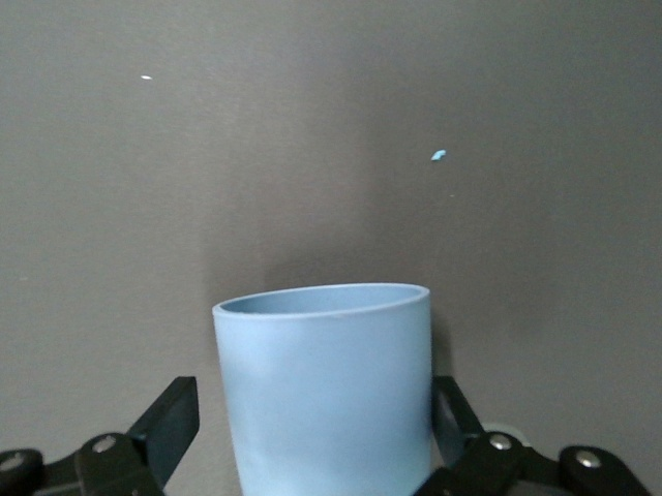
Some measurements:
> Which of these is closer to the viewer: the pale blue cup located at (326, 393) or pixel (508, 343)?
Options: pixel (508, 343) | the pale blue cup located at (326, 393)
the pale blue cup located at (326, 393)
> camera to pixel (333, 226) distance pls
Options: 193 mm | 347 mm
193 mm
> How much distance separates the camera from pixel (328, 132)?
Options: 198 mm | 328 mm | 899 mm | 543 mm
198 mm
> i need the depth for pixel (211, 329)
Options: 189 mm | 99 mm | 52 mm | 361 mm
189 mm
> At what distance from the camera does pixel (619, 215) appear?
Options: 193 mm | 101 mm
193 mm
